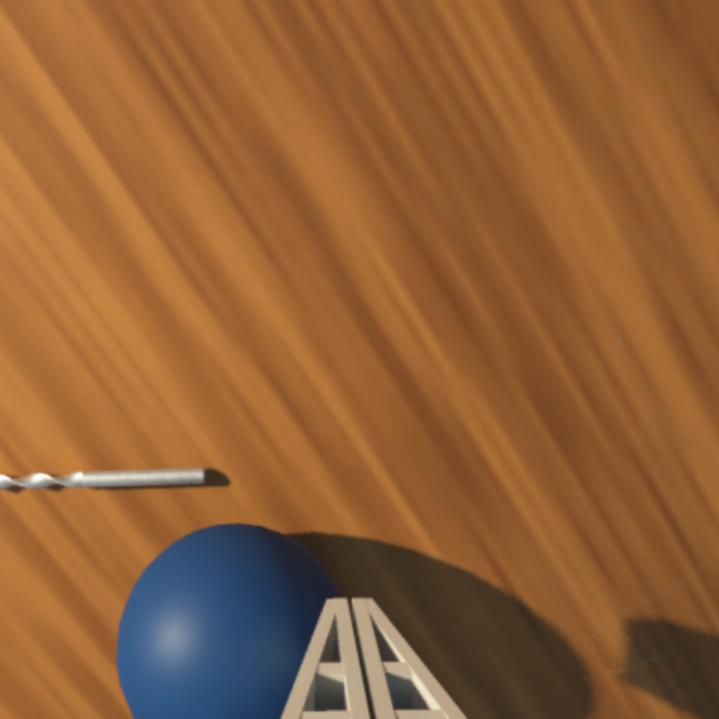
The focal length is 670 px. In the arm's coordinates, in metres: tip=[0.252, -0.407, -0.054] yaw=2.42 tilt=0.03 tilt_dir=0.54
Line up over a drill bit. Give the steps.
Drill bit: pixel (78, 480)
Where the gripper would land: (333, 524)
Offset right in the image ≈ -0.054 m
Offset up in the image ≈ 0.011 m
Image right, in the arm's axes = (cos(yaw), sin(yaw)) = (cos(2.42), sin(2.42)) = (-0.751, 0.661)
Image up, in the arm's axes = (-sin(yaw), cos(yaw)) = (-0.661, -0.751)
Move = offset right × image right + offset up × image up = -0.054 × (-0.751, 0.661) + 0.011 × (-0.661, -0.751) = (0.033, -0.044) m
New position = tip + move = (0.252, -0.407) + (0.033, -0.044) = (0.285, -0.451) m
Distance to move = √(0.033² + (-0.044)²) = 0.055 m
Lined up before the move (within 0.02 m)? 0.055 ≥ 0.02, so no
